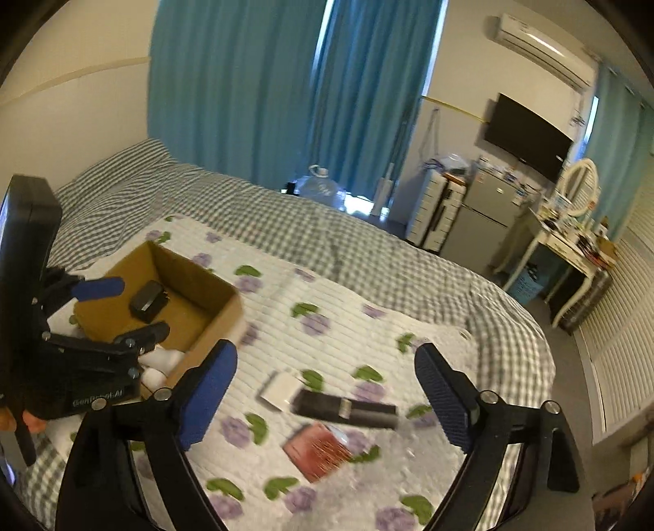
Q: Tell me the distance between the camera and the black tube at [348, 409]. (in mm) No need to be exact.
A: 322 mm.
Q: Next, the distance between the black tube at [348, 409] and the surface at [320, 115]. (in mm) No need to be exact.
A: 2349 mm.
Q: How far into the scene is the surface at [457, 176], counting from the camera in mm? No need to be exact.
A: 1482 mm.
Q: At what distance from the camera does the surface at [306, 187] appear in mm? No need to be exact.
A: 1697 mm.
Q: Depth to the surface at [320, 115], please. (in mm) No need to be exact.
A: 1991 mm.
Q: dist the surface at [457, 176] to the surface at [397, 414] in mm? No need to be exact.
A: 1660 mm.
Q: What depth does the camera see the surface at [397, 414] at in mm? No need to be exact.
A: 325 mm.
Q: Estimate how far the surface at [511, 260] lies from the surface at [306, 187] in the physical scene. (in mm) No need to be exact.
A: 1798 mm.
